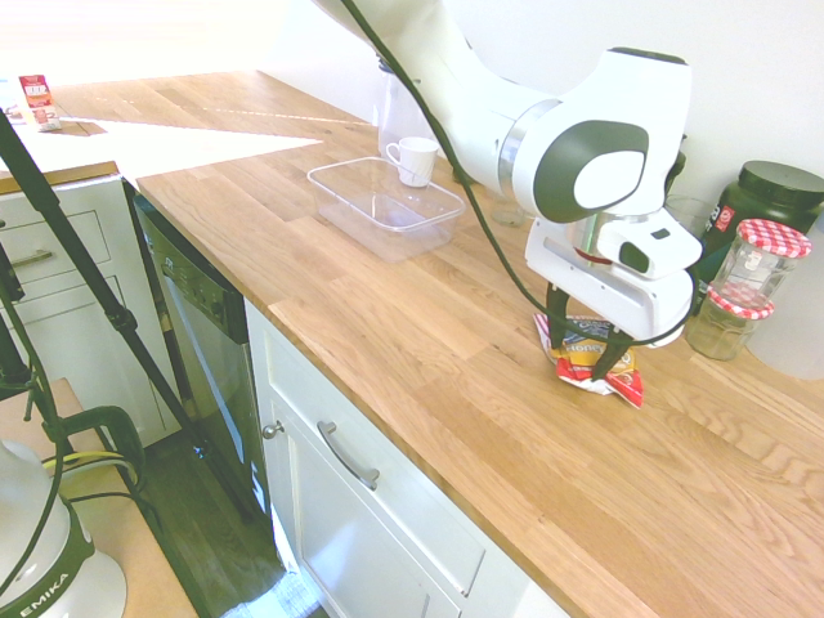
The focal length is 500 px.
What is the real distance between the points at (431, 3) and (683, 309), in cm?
35.2
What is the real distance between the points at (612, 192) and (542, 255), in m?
0.188
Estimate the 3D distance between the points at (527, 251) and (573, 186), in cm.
23.0
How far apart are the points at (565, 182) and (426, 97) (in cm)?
14.1
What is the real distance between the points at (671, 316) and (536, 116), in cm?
22.4
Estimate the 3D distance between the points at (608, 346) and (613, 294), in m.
0.070
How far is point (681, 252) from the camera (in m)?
0.449
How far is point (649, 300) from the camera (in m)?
0.472
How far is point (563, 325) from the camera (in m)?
0.630
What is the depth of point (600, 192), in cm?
39.7
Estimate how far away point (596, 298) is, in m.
0.532
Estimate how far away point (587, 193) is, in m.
0.393
